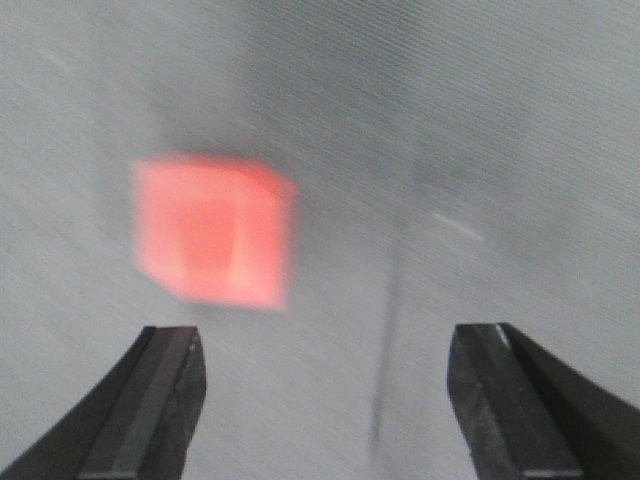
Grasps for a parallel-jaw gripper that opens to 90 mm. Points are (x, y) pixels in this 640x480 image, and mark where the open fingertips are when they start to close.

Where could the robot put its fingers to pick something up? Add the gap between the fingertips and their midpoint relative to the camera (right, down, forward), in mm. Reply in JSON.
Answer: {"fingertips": [[131, 200], [325, 227]], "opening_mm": 67, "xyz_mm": [-32, -3, 168]}

